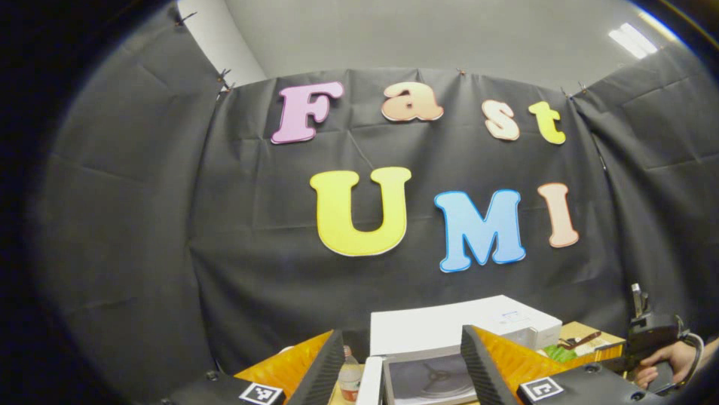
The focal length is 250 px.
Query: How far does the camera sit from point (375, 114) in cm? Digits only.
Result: 91.3
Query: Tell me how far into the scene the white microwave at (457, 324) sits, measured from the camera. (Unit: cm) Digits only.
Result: 45.5
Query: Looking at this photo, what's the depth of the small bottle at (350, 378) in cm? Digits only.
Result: 42.4
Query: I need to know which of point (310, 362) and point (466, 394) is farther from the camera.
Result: point (466, 394)
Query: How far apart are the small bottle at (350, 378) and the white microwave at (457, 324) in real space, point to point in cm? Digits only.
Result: 30.0
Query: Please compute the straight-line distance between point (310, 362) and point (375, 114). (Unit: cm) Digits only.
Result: 95.8
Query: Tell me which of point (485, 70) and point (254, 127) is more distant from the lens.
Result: point (485, 70)
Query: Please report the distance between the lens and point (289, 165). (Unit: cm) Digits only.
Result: 85.5
